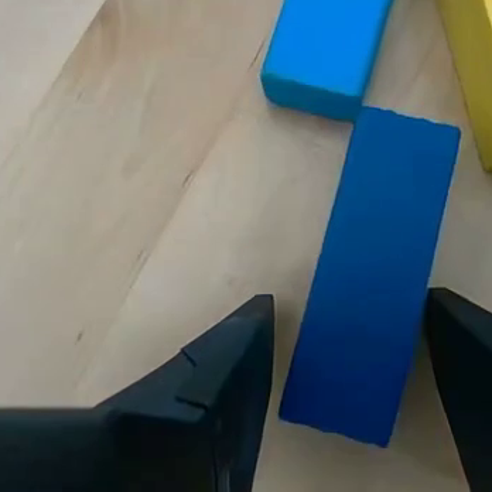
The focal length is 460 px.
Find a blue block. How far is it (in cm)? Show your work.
Pixel: (354, 351)
Endpoints: (333, 432), (416, 119)
Size in the image = √((416 - 333)² + (432 - 119)²) = 324 px
Physical size ≈ 6.9 cm
Distance from the camera = focal length × physical size / size in the image = 460 × 6.9 / 324 = 9.8 cm
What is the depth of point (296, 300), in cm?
11.1
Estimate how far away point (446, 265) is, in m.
0.111
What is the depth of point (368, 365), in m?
0.095
